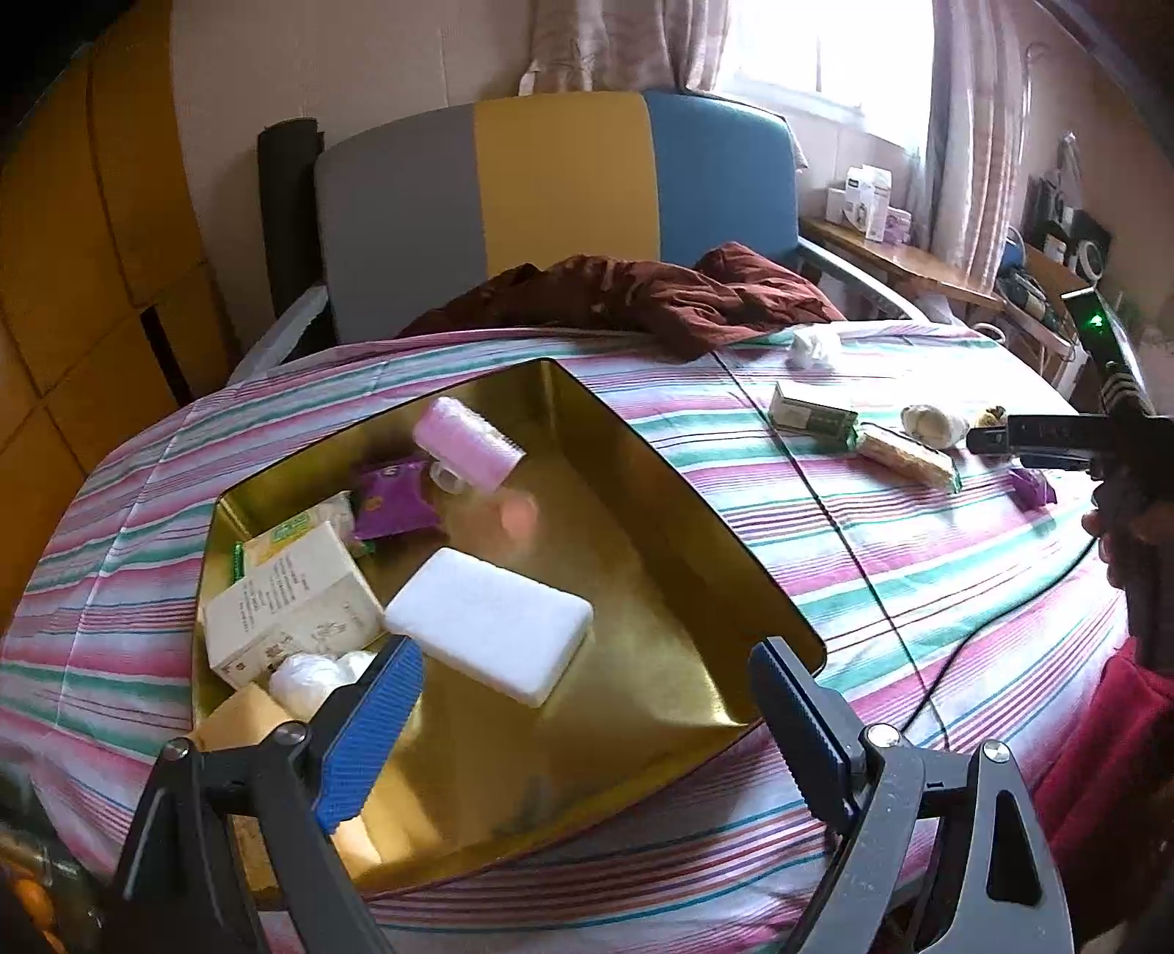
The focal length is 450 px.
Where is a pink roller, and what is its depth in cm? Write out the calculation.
Location: (469, 444)
Edge pixels: (423, 411), (506, 478)
Span in pixels = sqrt((506 - 423)**2 + (478 - 411)**2) = 107 px
True span ~ 6.5 cm
Distance = focal length * true span / span in pixels = 450 * 6.5 / 107 = 27.3 cm
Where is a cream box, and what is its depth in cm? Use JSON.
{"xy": [293, 601], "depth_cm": 18.3}
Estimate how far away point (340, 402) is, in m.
0.405
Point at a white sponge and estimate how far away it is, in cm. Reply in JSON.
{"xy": [489, 635], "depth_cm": 20.3}
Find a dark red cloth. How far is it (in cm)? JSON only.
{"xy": [632, 294], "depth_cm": 41.2}
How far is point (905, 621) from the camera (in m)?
0.213
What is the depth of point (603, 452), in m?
0.297
